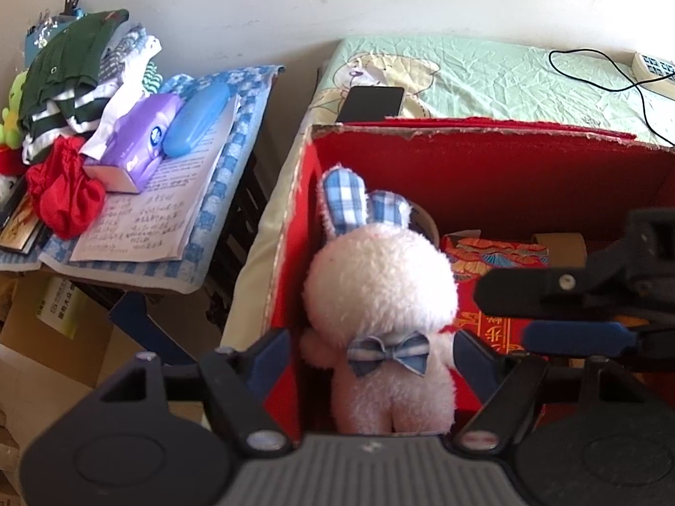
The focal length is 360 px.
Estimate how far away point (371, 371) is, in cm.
17.1
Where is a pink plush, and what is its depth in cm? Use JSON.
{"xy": [378, 283], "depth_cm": 15.9}
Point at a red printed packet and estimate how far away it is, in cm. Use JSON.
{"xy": [473, 257], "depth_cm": 25.7}
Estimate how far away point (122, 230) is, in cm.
37.0
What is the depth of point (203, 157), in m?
0.43
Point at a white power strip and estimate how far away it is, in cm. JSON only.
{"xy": [646, 68], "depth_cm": 44.4}
